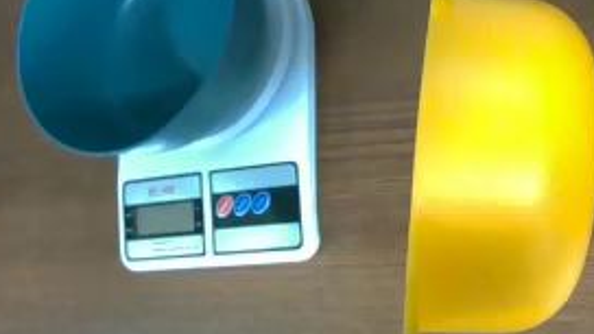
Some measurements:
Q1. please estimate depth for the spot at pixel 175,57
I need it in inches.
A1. 19.9 in

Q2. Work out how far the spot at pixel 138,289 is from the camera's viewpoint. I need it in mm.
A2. 534 mm

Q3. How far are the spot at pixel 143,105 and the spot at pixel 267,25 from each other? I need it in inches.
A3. 4.3 in

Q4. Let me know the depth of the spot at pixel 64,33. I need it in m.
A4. 0.500 m

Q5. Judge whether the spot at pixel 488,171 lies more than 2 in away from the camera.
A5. Yes

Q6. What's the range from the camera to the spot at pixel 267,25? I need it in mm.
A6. 449 mm

